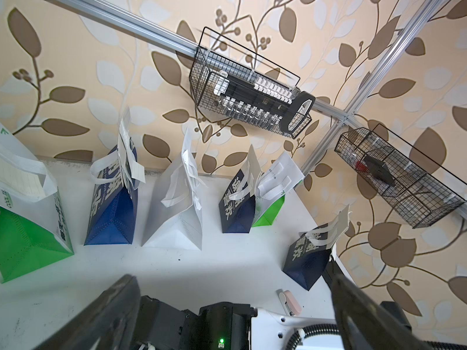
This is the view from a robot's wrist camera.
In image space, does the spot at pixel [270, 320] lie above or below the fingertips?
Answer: below
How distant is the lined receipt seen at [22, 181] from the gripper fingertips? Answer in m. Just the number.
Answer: 0.445
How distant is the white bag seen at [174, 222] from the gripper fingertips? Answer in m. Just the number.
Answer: 0.439
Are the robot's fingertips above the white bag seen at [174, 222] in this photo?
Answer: no
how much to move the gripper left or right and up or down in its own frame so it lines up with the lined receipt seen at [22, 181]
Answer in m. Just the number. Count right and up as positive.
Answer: -0.369, -0.075
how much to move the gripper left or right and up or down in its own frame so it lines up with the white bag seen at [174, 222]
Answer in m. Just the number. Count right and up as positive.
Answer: -0.154, -0.242
